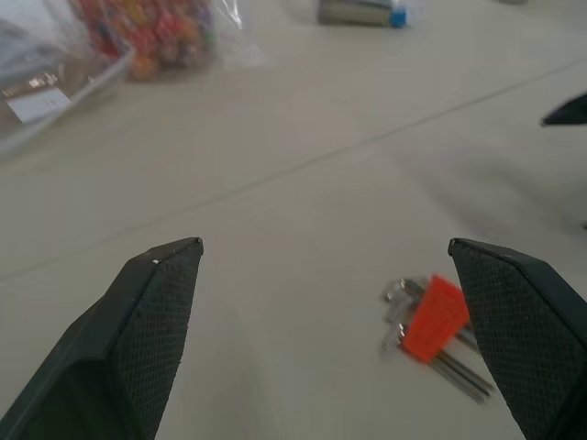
Query: From this vantage point, how far off is the point at <521, 313>? Answer in inches. Reply in plain English.
Result: Close to 2.8 in.
Query: Estimate how far from the lens the point at <295, 184> is. Answer in inches. Reply in plain English.
Result: That's 10.4 in.
Query: Is the point at <379, 282> in front of the point at <151, 47>, as seen from the camera? Write 1 for yes and 0 for no.
Result: 1
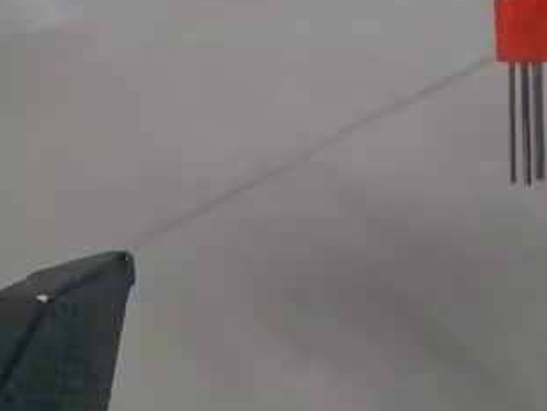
Query: From this vantage point, how far off is the point at <2, 397>? Answer in inches. Reply in plain English.
Result: Close to 2.5 in.
Query: Estimate how far from the lens the point at <365, 279> is. Answer in inches. Reply in plain English.
Result: That's 10.5 in.
Query: Is the point at <500, 15> in front of the point at <114, 287>, as seen from the camera? Write 1 for yes and 0 for no.
Result: 0
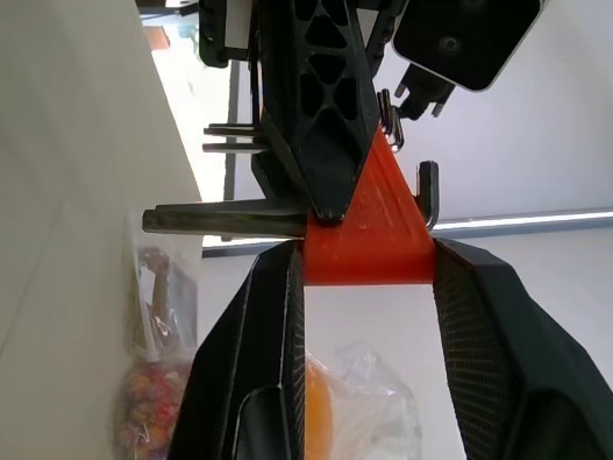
Query: From this vantage point, how far off is the point at <156, 372>? Answer in inches. Reply in plain English.
Result: Close to 17.0 in.
Query: Estimate how far from the lens the point at <111, 240> is. Answer in inches. Reply in plain English.
Result: That's 16.7 in.
Query: Is the point at <106, 249> in front of the point at <514, 309>, as seen from the camera? Write 1 for yes and 0 for no.
Result: 0
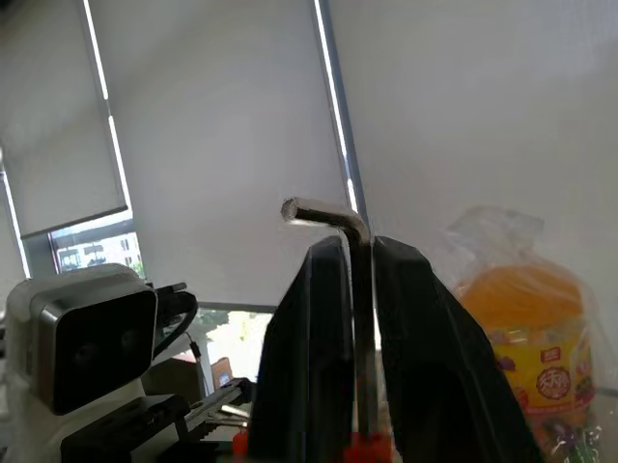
Query: From this vantage point, how far off is the point at <514, 19>? Answer in inches. Reply in plain English.
Result: Close to 23.4 in.
Query: Estimate how far from the lens the point at <269, 371> is. Answer in inches. Reply in plain English.
Result: That's 2.5 in.
Query: Is the point at <144, 285> in front of the point at <323, 87>, as seen from the camera? Write 1 for yes and 0 for no.
Result: 1
